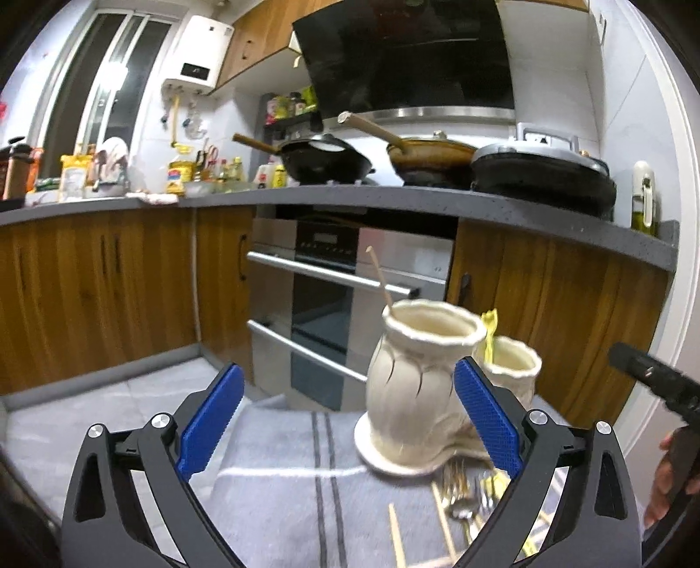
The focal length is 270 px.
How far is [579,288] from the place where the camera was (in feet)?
1.059

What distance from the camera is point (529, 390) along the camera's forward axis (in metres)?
0.193

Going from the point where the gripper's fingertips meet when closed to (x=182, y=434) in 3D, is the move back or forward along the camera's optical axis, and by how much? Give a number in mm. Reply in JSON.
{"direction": "back", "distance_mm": 69}

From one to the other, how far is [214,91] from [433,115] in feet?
4.338

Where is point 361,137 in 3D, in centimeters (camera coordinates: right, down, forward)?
(5.4, -70.3, 111.8)

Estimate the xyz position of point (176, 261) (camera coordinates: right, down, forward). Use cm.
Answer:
(-74.5, -11.7, 98.4)

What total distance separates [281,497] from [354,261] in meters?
0.471

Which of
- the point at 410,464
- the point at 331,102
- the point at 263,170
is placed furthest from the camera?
the point at 263,170

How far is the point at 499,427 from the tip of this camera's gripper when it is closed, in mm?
79

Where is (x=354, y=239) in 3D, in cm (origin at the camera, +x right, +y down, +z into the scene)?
(0.9, -10.4, 56.6)

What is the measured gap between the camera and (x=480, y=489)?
0.597 ft

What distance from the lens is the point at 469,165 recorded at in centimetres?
60.2

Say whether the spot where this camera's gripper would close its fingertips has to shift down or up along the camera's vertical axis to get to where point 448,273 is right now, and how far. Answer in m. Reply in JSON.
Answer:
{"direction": "up", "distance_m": 0.062}

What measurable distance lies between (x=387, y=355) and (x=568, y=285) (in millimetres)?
363

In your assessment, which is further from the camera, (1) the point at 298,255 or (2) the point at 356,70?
(2) the point at 356,70

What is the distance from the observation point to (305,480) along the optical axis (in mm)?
193

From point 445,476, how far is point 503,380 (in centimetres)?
11.2

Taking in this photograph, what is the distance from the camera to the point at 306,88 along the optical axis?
1.119 metres

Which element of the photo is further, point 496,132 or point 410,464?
point 496,132

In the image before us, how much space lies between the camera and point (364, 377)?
1.816 ft

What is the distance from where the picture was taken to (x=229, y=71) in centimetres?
106.0

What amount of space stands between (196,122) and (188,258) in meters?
0.955

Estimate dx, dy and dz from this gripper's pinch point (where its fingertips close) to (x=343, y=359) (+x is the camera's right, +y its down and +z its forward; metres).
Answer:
(-0.015, 0.137, 0.504)

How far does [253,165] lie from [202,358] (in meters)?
1.144

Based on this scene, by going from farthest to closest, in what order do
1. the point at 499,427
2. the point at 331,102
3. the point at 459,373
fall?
the point at 331,102 > the point at 459,373 > the point at 499,427

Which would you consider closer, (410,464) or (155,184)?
(410,464)

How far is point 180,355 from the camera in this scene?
1.078 metres
